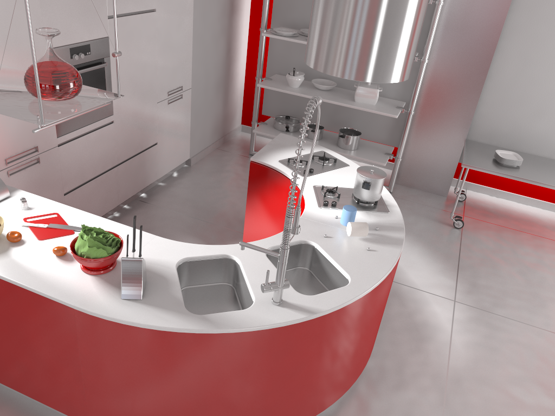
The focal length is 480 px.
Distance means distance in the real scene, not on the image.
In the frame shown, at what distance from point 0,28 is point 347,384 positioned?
9.10 ft

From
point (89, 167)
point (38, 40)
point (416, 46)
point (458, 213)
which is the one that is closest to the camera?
point (416, 46)

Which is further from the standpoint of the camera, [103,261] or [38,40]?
[38,40]

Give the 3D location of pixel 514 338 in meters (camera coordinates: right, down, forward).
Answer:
(1.70, 0.93, 3.44)

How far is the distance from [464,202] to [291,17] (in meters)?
2.74

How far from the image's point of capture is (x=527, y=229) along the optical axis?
4.87m

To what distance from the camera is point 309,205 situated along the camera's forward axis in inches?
117

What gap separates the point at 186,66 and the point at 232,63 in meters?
1.04

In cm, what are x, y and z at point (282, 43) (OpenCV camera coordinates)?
(5, -182, 530)

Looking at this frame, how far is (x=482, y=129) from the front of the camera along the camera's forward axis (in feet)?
16.2

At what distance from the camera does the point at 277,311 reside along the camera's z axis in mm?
2105

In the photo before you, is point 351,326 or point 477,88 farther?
point 477,88

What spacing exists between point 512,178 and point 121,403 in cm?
368

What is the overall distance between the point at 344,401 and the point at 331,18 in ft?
7.10

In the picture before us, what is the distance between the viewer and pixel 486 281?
4.01 metres

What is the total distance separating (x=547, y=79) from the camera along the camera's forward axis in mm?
4518

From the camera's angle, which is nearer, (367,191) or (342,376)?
(342,376)

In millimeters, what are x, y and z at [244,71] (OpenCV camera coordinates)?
(-409, -1678, 5893)

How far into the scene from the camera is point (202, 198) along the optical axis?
4662 mm

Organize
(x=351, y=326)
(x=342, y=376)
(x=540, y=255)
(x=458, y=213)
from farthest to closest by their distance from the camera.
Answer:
(x=458, y=213) > (x=540, y=255) > (x=342, y=376) > (x=351, y=326)

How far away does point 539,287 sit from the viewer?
4.02 meters

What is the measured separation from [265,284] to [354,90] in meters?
3.66

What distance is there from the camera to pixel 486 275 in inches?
161
